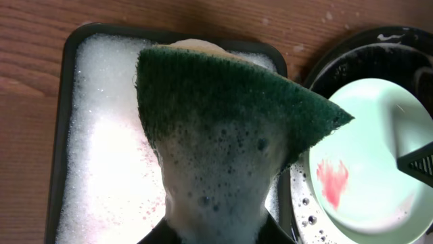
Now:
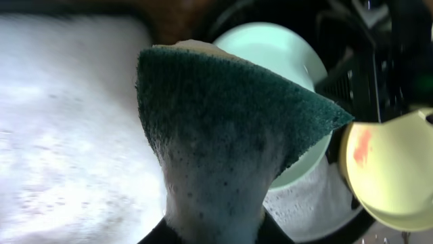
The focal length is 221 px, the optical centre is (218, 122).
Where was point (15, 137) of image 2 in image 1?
[148, 149]
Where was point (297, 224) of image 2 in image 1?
out of view
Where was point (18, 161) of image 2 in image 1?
[146, 172]
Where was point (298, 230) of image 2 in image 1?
out of view
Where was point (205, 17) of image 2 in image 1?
[313, 62]
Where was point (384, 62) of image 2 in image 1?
out of view
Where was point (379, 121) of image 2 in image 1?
out of view
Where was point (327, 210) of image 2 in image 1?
out of view
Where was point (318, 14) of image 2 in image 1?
[419, 70]
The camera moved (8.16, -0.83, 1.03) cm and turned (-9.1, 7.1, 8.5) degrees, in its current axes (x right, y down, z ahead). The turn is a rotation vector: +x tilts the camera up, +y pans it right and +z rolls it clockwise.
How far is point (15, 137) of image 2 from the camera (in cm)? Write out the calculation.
Match in image 1: (148, 149)
Lens distortion: small
With the camera's turn undone = (148, 149) rotated by (9.1, -7.1, -8.5) degrees = (120, 127)
Shift in x = 120 - 15 = 105 px
Pixels from centre = 120 - 218 = -98 px
Depth = (focal length · move right - pixels from centre · move ahead) / shift = (221 · 8.16 - (-98) · 1.03) / 105 = (1803.36 - (-100.94)) / 105 = 1904.3 / 105 = 18.1 cm
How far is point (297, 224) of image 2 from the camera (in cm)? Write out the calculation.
Match in image 1: out of view, so can't triangulate
Estimated depth ≈ 27.6 cm
